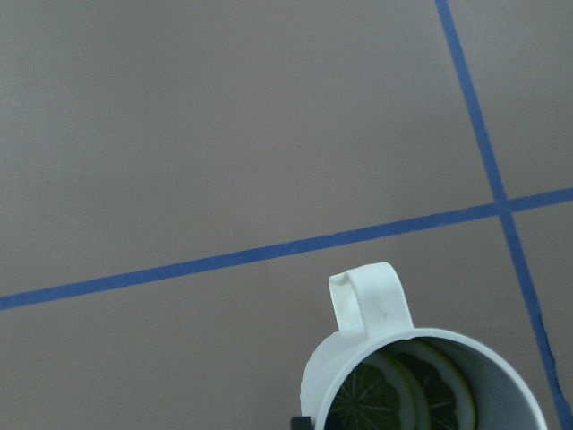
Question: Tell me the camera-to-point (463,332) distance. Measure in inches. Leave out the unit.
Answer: 11.8

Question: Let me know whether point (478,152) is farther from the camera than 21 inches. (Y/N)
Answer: N.

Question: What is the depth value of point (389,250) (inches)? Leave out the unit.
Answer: 12.4

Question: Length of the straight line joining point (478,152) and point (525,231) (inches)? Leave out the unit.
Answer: 2.7

